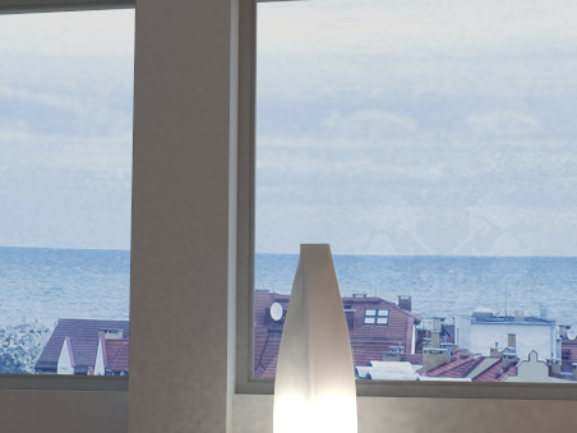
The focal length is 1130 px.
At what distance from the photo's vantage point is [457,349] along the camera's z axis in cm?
477

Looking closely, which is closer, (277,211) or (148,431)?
(148,431)

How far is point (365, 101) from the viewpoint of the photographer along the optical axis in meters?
4.95

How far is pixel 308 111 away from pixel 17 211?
4.48ft

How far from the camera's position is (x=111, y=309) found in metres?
4.90

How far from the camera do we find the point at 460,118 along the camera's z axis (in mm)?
4916

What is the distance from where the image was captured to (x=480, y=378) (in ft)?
15.6

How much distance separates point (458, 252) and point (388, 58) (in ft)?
2.90

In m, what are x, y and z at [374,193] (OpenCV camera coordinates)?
(0.36, -0.10, 4.89)

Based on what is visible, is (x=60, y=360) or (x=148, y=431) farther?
(x=60, y=360)

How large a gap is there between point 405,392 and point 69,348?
1451mm

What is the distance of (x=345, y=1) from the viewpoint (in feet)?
16.5

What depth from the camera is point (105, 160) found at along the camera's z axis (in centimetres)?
500

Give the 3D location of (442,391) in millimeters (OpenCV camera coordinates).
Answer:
(624, 718, 4725)

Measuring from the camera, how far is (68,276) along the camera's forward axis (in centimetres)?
493

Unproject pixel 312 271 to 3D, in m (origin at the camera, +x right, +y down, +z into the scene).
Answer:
(0.09, 0.21, 4.32)

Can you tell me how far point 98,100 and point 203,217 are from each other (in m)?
0.86

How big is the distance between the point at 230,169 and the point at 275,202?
342 millimetres

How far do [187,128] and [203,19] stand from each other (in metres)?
0.46

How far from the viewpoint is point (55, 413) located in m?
4.72
